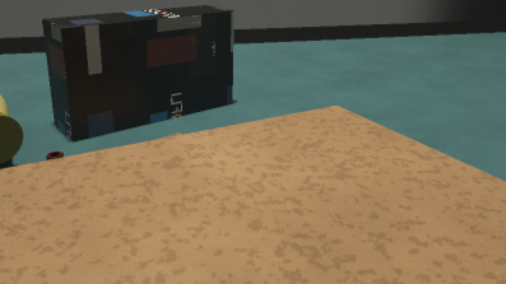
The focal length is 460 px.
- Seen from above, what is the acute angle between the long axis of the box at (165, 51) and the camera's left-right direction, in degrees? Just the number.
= 40
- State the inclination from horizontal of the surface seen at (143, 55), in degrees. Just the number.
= 90
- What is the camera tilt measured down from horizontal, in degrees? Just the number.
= 24
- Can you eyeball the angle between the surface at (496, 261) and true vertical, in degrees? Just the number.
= 90
